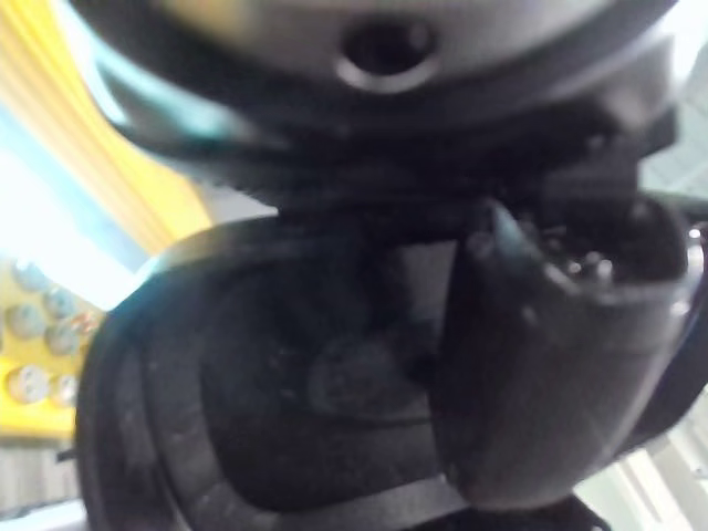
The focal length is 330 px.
**Question:** Is distance camera to the spot at pixel (495, 101) smaller than 2.1 cm? Write 1 for yes and 0 for no.
**Answer:** 0

**Question:** Between the spot at pixel (266, 482) and the spot at pixel (162, 110), which is at greater depth?
**Answer:** The spot at pixel (266, 482)

**Question:** Could you figure out which of the spot at pixel (214, 433) and the spot at pixel (517, 300) is farther away?
**Answer:** The spot at pixel (214, 433)

**Question:** In the actual world, the spot at pixel (266, 482) is how far from the spot at pixel (594, 347)?
**Answer:** 8.5 cm

**Question:** From this vantage point, how far off is the spot at pixel (594, 347)?
**Answer:** 4.7 cm

**Question:** Find the depth of the spot at pixel (196, 334).
**Answer:** 7.2 cm

**Question:** how far between the spot at pixel (196, 334) and the spot at pixel (495, 101)
**Answer:** 7.1 cm

**Question:** If I drew a straight line from the spot at pixel (517, 300) to the spot at pixel (162, 110), how long would it be?
**Answer:** 5.8 cm

